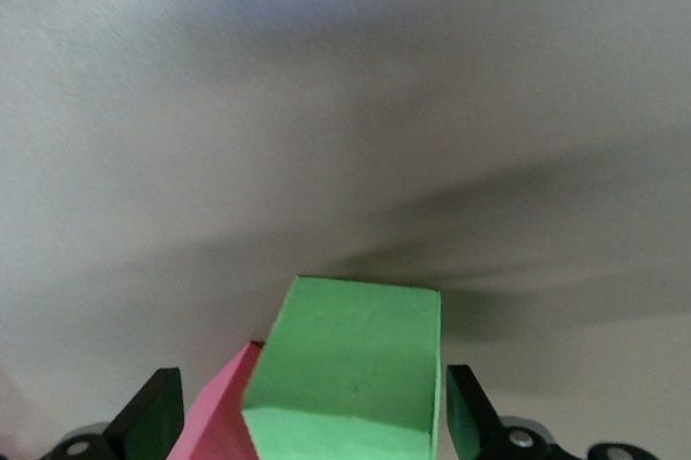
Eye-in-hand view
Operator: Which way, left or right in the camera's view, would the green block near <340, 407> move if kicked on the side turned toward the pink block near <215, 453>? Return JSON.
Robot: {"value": "right"}
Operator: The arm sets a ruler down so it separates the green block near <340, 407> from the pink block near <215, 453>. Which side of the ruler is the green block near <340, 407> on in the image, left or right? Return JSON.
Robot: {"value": "right"}
